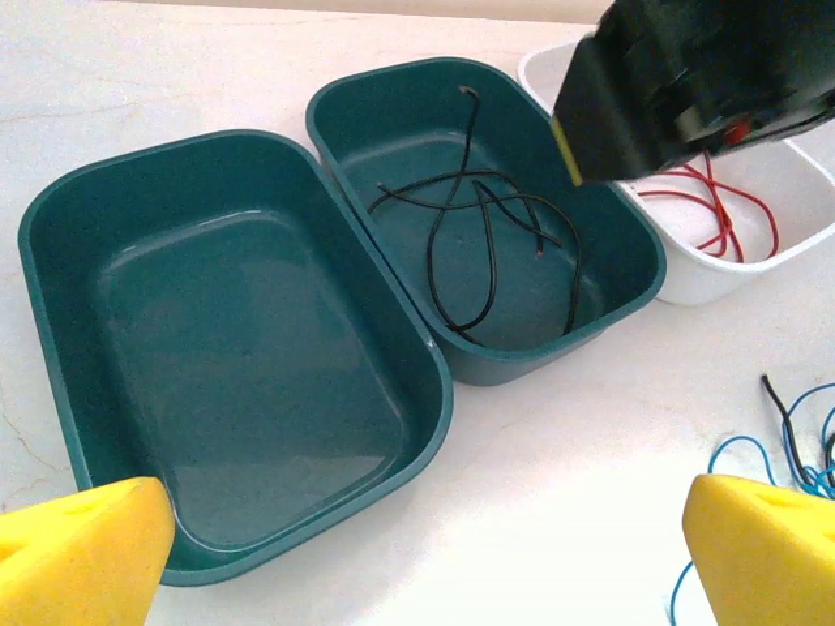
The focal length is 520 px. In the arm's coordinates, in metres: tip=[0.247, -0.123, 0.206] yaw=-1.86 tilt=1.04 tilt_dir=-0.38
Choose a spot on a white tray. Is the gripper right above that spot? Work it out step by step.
White tray: pixel (803, 181)
Spot straight below the gripper: (371, 597)
Offset right in the image ≈ 0.307 m
Offset up in the image ≈ 0.269 m
Image right, in the arm's axes = (cos(yaw), sin(yaw)) = (cos(-1.86), sin(-1.86)) = (-0.285, -0.958)
Image up, in the arm's axes = (-sin(yaw), cos(yaw)) = (0.958, -0.285)
Move = offset right × image right + offset up × image up = 0.307 × (-0.285, -0.958) + 0.269 × (0.958, -0.285) = (0.170, -0.371) m
Goal = tip + move = (0.247, -0.123) + (0.170, -0.371) = (0.417, -0.494) m
Distance to move = √(0.170² + (-0.371)²) = 0.408 m
Lined up (within 0.02 m)? 0.408 ≥ 0.02, so no
